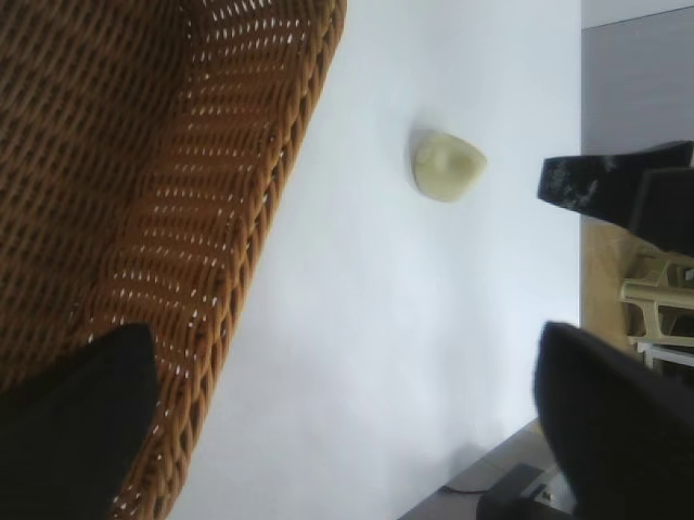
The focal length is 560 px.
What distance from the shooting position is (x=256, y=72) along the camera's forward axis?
0.273m

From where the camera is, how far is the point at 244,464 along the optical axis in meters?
0.365

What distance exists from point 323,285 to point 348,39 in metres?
0.175

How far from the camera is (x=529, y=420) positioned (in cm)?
63.6

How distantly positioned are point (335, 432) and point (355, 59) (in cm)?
27.5

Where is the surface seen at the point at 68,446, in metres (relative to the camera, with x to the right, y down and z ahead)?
(-0.045, 0.032, 0.090)

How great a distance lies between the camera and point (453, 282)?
510 millimetres

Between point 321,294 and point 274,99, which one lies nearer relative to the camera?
point 274,99

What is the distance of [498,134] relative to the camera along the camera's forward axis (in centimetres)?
54.0

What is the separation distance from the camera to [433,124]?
46.9cm

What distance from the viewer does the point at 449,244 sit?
500 millimetres

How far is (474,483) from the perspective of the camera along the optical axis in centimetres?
54.0

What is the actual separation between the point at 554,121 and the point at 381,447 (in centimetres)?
39.4

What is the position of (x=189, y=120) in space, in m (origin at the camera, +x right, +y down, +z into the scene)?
(-0.083, -0.064, 0.286)

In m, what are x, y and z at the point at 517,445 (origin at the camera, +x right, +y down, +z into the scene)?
(0.175, 0.214, 0.602)

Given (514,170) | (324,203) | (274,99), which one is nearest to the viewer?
(274,99)

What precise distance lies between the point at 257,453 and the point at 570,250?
0.463m

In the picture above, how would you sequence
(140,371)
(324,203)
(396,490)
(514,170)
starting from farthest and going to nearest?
1. (514,170)
2. (396,490)
3. (324,203)
4. (140,371)

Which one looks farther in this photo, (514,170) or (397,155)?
(514,170)

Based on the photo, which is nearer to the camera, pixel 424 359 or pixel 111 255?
pixel 111 255

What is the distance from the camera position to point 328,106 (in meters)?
0.388

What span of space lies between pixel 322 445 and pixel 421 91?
0.286 meters

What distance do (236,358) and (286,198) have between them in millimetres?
107
